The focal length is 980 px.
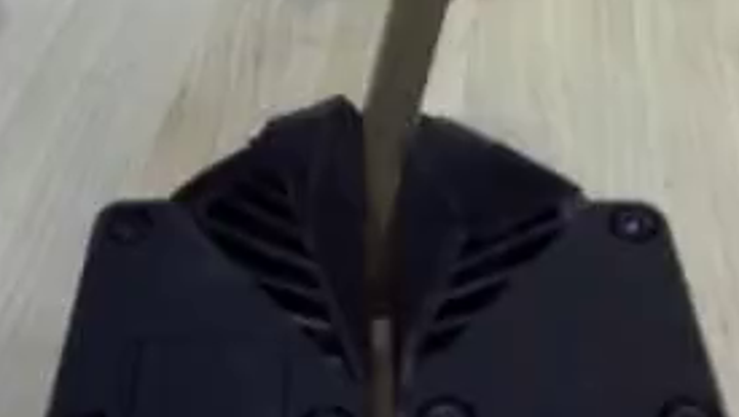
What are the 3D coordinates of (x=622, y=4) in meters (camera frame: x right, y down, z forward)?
(0.096, -0.077, 0.365)

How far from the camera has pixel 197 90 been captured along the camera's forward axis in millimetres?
313

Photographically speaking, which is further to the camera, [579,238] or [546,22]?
[546,22]

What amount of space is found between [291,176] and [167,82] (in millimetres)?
167

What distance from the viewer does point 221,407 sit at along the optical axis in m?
0.117

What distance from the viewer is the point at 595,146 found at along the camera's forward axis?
0.314 metres

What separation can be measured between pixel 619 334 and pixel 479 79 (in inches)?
8.37

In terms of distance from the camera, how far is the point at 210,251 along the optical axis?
0.457 feet

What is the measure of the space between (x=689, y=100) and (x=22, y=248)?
0.714 ft

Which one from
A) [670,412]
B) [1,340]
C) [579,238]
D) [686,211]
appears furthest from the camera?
[686,211]

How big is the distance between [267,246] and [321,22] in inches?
8.16

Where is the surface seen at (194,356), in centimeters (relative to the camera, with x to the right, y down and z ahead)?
(-2.2, 1.8, 12.4)

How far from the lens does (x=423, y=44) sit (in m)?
0.178

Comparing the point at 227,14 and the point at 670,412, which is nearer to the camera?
the point at 670,412

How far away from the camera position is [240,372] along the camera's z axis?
4.79 inches

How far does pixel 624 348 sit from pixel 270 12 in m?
0.243

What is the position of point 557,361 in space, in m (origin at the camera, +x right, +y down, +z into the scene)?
(0.023, 0.018, 0.122)

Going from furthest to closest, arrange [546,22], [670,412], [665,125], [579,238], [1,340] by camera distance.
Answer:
[546,22] → [665,125] → [1,340] → [579,238] → [670,412]

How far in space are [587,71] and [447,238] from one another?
208 millimetres

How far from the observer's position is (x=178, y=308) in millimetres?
131

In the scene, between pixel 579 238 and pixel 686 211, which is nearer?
pixel 579 238

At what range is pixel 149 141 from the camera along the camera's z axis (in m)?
0.297

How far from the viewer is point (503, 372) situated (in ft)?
0.395
